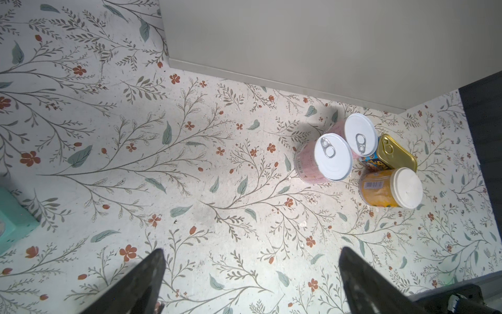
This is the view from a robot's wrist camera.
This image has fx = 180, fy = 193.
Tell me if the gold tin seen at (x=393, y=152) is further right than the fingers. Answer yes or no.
yes
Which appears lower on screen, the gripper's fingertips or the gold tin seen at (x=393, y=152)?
the gripper's fingertips
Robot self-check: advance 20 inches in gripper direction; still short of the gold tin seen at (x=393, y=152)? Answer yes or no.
no
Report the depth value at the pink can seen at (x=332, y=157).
approximately 11.3 inches
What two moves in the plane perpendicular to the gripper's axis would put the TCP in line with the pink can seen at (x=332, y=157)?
5.3 inches to the right, 1.6 inches down
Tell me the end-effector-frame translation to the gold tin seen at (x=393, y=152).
11.2 inches to the right, 2.3 inches down, 9.8 inches forward
